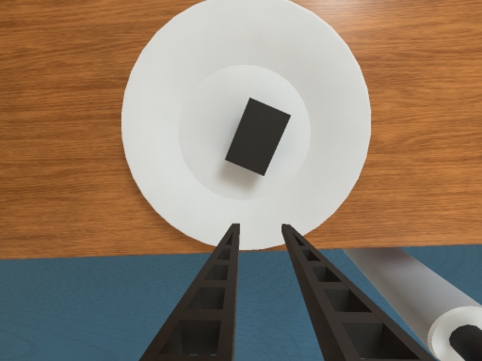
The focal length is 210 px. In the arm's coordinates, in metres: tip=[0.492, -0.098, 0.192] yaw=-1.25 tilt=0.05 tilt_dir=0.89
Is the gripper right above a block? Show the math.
Block: pixel (257, 136)
Where the gripper would land: (255, 183)
Error right in the picture ≈ 0.001 m
Error up in the picture ≈ 0.057 m
Picture right, in the arm's axes = (cos(yaw), sin(yaw)) = (cos(-1.25), sin(-1.25)) = (0.315, -0.949)
Picture up, in the arm's axes = (-sin(yaw), cos(yaw)) = (0.949, 0.315)
Move = error right * picture right + error up * picture up = 0.001 * (0.315, -0.949) + 0.057 * (0.949, 0.315) = (0.054, 0.017) m
Target = tip + move = (0.492, -0.098) + (0.054, 0.017) = (0.546, -0.081) m
Distance to move = sqrt(0.054^2 + 0.017^2) = 0.057 m
Lined up (within 0.02 m)? 0.057 >= 0.02, so no
